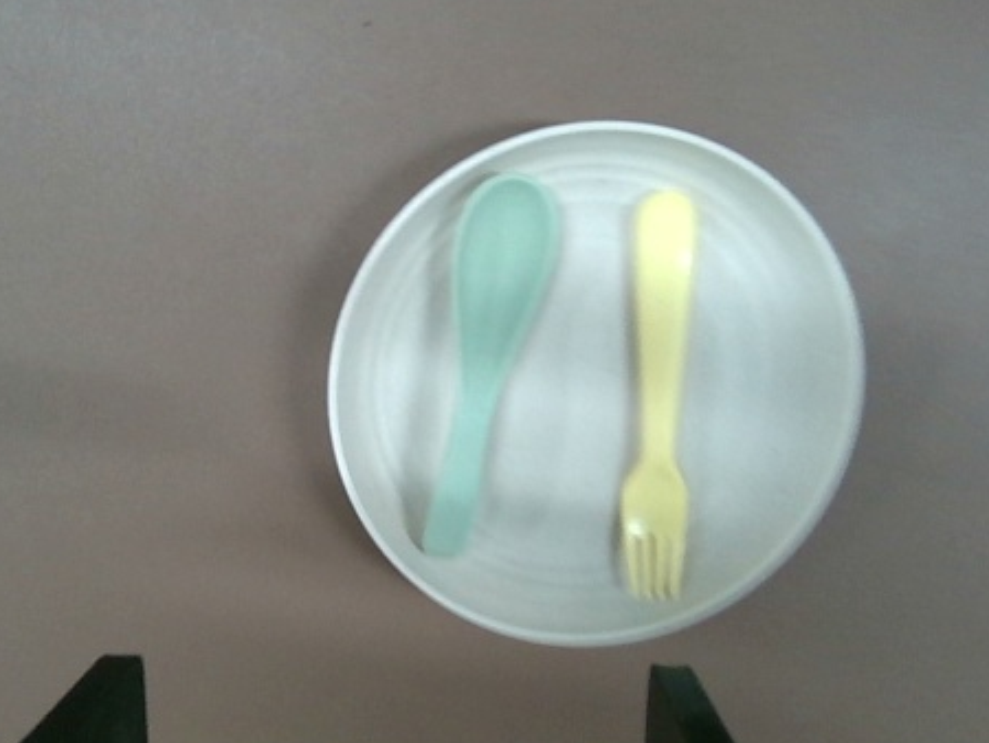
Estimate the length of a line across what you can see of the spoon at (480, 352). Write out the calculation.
Real size ≈ 14.9 cm
Opposite edges: (430, 555), (523, 179)
Size in pixels = √((523 - 430)² + (555 - 179)²) = 387 px
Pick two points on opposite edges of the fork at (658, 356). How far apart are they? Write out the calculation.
Real size ≈ 16.5 cm
Opposite edges: (650, 601), (664, 190)
Size in pixels = √((664 - 650)² + (601 - 190)²) = 411 px
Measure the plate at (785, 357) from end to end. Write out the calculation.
Real size ≈ 20.4 cm
Opposite edges: (328, 383), (862, 383)
Size in pixels = 862 - 328 = 534 px
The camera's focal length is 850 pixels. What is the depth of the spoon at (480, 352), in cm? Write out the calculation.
Depth = focal length × real size / size in pixels = 850 × 14.9 / 387 = 32.7 cm
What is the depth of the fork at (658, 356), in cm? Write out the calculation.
Depth = focal length × real size / size in pixels = 850 × 16.5 / 411 = 34.1 cm
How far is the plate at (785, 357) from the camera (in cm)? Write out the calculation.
Depth = focal length × real size / size in pixels = 850 × 20.4 / 534 = 32.5 cm
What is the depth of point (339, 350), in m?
0.31
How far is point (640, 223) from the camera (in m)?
0.32
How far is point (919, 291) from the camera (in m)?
0.34
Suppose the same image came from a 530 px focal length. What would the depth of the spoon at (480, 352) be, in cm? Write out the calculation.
Depth = focal length × real size / size in pixels = 530 × 14.9 / 387 = 20.4 cm
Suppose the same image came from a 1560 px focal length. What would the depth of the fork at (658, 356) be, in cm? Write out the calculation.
Depth = focal length × real size / size in pixels = 1560 × 16.5 / 411 = 62.6 cm
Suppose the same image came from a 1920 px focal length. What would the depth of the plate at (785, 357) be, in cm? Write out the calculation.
Depth = focal length × real size / size in pixels = 1920 × 20.4 / 534 = 73.3 cm
